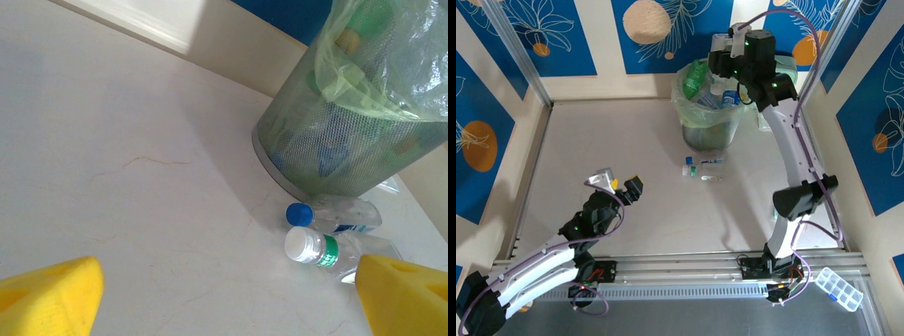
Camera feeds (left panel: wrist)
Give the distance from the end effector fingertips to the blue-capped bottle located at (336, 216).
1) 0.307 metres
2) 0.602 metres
1
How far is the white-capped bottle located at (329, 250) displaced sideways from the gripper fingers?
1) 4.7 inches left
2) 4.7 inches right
2
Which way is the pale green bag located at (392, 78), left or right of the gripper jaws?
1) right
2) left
1
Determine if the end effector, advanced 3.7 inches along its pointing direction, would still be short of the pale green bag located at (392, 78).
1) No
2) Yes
2
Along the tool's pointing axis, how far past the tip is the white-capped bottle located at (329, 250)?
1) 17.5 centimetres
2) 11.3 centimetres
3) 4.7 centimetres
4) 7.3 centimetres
1
